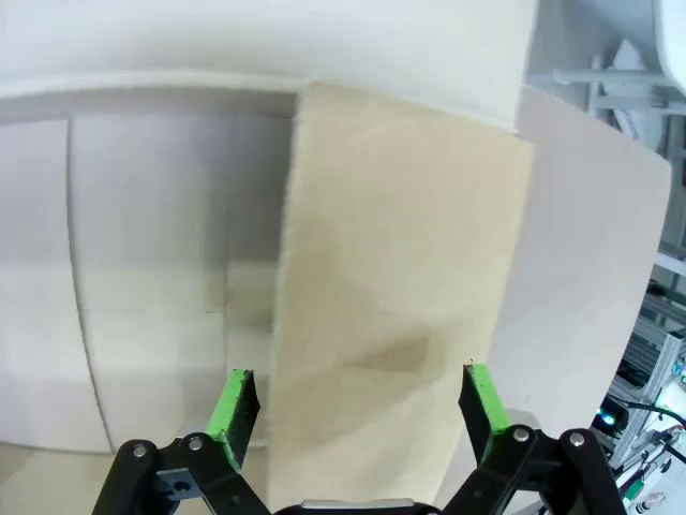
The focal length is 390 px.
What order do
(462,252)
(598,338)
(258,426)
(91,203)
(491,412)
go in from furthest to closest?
(598,338) → (258,426) → (91,203) → (462,252) → (491,412)

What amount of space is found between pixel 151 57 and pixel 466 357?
18.0 centimetres

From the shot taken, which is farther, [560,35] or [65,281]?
[560,35]

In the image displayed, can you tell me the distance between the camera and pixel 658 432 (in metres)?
1.12

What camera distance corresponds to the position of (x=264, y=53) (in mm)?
116

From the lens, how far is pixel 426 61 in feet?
0.43

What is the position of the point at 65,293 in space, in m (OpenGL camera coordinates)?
(-0.177, -0.017, -0.203)

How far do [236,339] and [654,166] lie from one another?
0.51 metres

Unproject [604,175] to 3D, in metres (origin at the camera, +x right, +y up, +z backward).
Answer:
(0.269, 0.094, -0.331)

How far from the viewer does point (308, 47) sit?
0.389 feet

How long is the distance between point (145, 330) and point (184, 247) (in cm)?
6.4

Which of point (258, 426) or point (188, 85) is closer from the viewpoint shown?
point (188, 85)

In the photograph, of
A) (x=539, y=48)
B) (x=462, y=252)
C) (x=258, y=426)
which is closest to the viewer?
(x=462, y=252)

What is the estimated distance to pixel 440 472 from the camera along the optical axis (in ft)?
0.67

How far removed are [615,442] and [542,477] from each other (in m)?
1.61

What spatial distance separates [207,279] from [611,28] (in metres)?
1.83

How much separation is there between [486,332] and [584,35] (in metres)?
1.56

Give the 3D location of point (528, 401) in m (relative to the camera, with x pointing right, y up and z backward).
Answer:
(0.216, -0.158, -0.400)

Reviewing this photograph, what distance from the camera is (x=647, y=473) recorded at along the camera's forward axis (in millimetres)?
1097

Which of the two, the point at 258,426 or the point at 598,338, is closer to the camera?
the point at 258,426

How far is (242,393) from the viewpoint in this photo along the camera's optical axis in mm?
132

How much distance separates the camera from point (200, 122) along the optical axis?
20.4 centimetres

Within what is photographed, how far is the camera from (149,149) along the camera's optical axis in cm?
19.8
